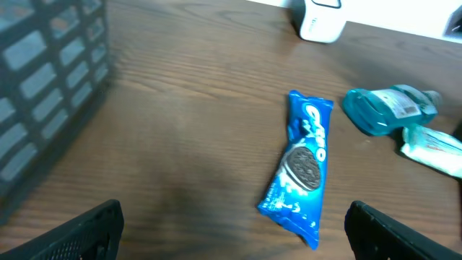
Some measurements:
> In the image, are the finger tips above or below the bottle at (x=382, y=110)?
Below
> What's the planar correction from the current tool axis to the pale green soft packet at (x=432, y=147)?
Right by 26.1 cm and down by 8.1 cm
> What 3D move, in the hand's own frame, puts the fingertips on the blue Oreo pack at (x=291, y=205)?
Right by 5.4 cm, down by 8.3 cm and forward by 9.0 cm
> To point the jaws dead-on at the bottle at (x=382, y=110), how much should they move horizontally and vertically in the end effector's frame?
Right by 20.6 cm and down by 4.4 cm
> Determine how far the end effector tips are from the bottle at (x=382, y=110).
30.9 cm
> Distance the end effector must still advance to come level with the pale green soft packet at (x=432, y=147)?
19.2 cm
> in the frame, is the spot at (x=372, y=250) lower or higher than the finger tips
Lower
